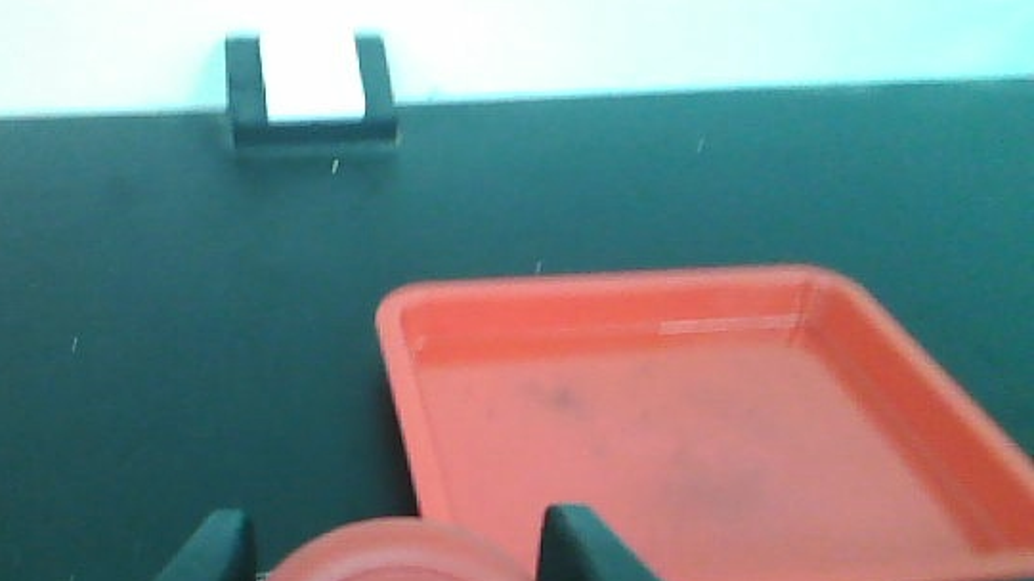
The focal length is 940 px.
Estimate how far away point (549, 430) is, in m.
0.55
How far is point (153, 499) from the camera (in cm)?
49.8
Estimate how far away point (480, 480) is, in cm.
51.7
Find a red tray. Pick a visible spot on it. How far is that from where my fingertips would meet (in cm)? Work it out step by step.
Where the fingertips would meet: at (403, 572), depth ≈ 12.0 cm
Red tray: at (752, 421), depth ≈ 56.9 cm
Forward = object depth - fingertip depth = 56.9 - 12.0 = 44.9 cm
Right of the fingertips ≈ 21.1 cm
Down from the fingertips ≈ 2.0 cm
Distance = √(forward² + right² + down²) = √(44.9² + 21.1² + 2.0²) = 49.7 cm
